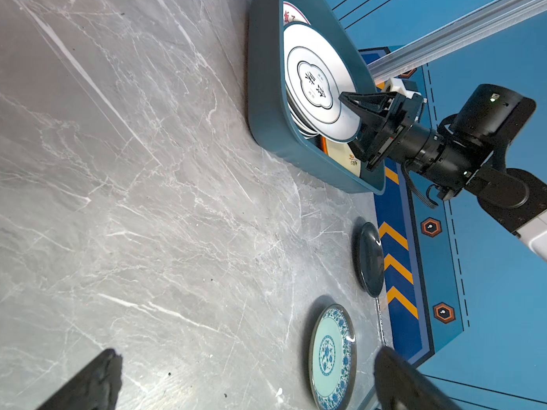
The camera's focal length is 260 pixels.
Still short of the white plate at pixel (316, 73) after the jaws advance 0.17 meters straight ahead?
Yes.
Still short of the dark teal plastic bin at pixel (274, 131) after the jaws advance 0.19 meters straight ahead?
Yes.
Still short of the teal-patterned plate at pixel (332, 358) after the jaws advance 0.09 meters straight ahead?
Yes.
For this frame, decide whether the end effector is aligned with the dark teal plastic bin to within 0.022 meters.
No.
